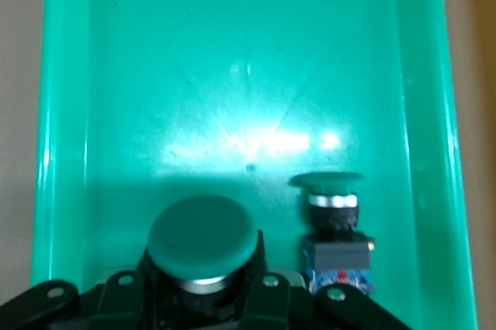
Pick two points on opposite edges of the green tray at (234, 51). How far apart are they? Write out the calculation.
Physical size ≈ 25.0 cm
Edge pixels: (40, 111), (456, 131)
Size in the image = √((456 - 40)² + (131 - 111)²) = 416 px
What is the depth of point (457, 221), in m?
0.225
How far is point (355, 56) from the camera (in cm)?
26.1
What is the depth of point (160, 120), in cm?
25.0
